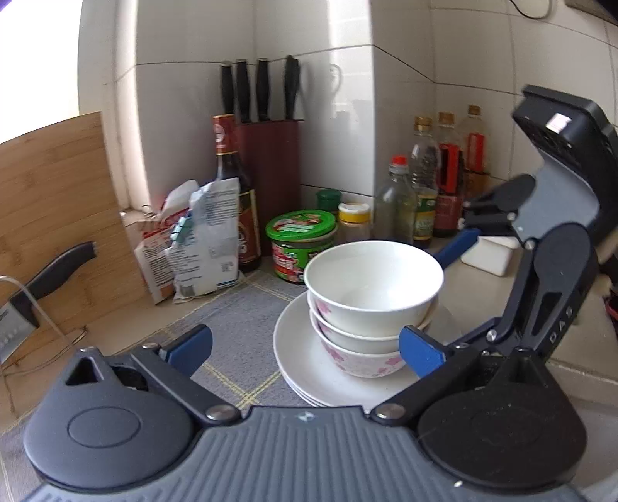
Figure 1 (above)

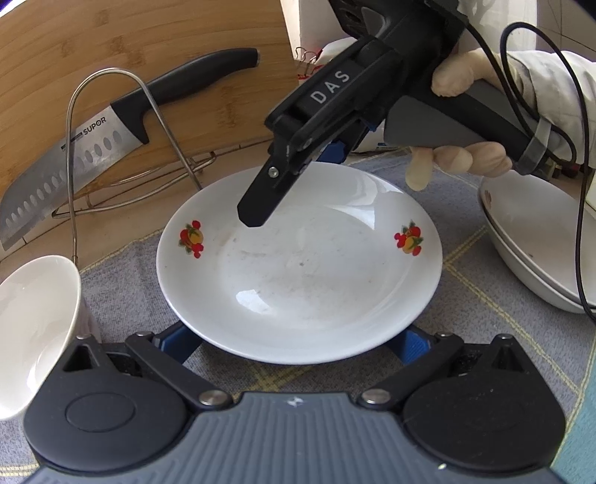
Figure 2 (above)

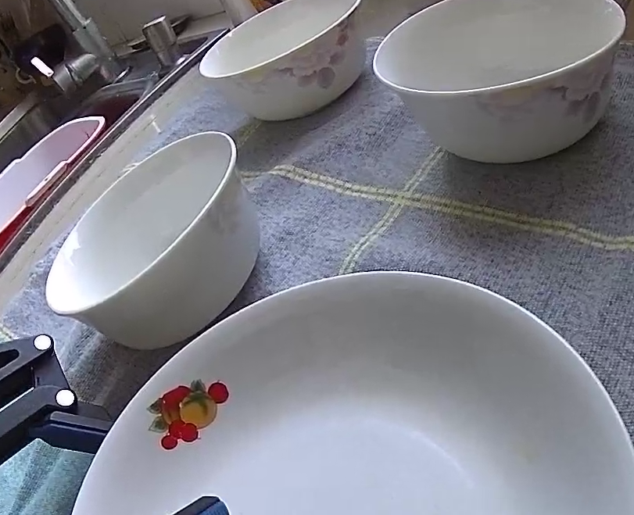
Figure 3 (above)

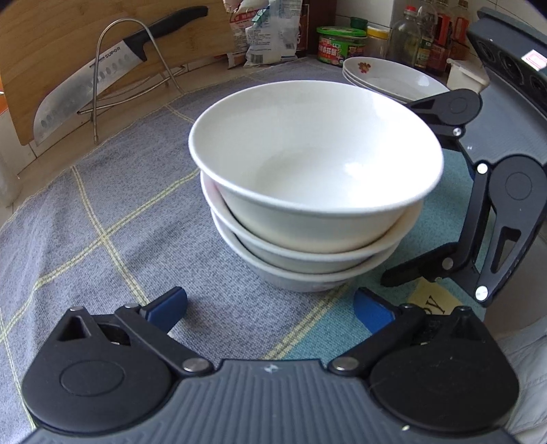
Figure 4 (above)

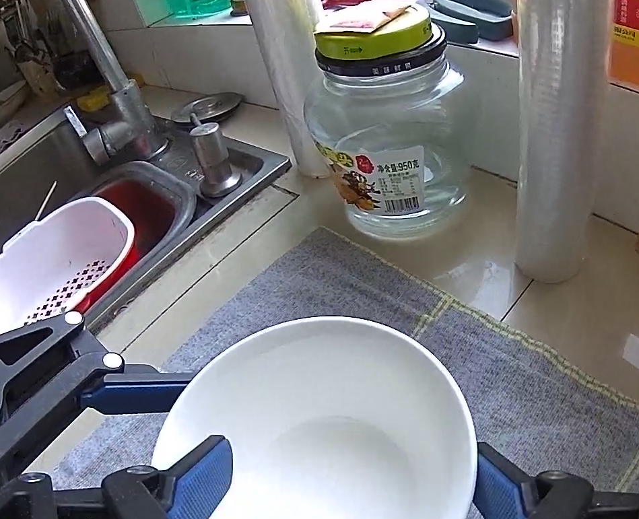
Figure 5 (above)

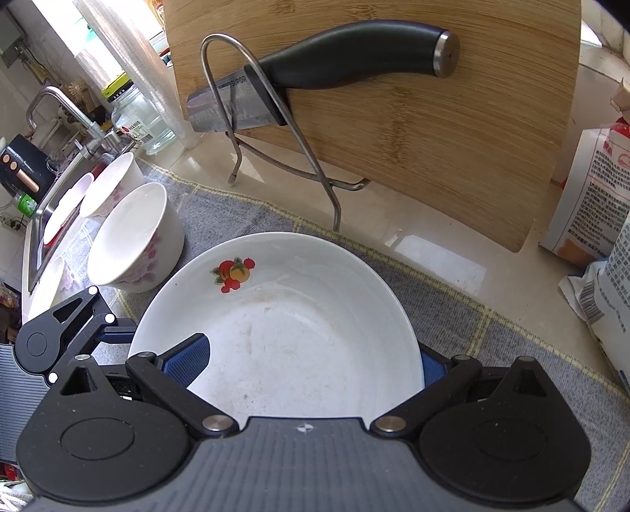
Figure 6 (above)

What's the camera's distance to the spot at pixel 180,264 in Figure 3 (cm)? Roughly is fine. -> approximately 22 cm
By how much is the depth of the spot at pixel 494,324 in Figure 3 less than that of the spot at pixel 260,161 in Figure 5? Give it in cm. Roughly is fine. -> 32 cm
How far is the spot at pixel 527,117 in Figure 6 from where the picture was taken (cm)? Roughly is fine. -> approximately 7 cm
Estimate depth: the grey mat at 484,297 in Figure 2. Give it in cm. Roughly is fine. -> approximately 16 cm
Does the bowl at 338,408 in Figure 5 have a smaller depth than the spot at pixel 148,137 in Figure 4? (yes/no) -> yes
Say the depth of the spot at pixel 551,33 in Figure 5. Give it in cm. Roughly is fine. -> approximately 20 cm
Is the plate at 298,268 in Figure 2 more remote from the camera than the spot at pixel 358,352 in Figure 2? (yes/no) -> yes
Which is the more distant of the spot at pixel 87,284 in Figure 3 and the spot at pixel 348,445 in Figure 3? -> the spot at pixel 87,284 in Figure 3
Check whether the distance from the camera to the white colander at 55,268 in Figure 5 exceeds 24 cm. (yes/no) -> yes
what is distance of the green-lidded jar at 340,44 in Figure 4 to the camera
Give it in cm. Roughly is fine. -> approximately 38 cm
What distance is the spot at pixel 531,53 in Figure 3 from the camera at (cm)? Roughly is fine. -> approximately 26 cm
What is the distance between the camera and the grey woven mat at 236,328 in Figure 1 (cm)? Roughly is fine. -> approximately 33 cm
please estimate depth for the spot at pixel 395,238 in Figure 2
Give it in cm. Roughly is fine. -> approximately 19 cm
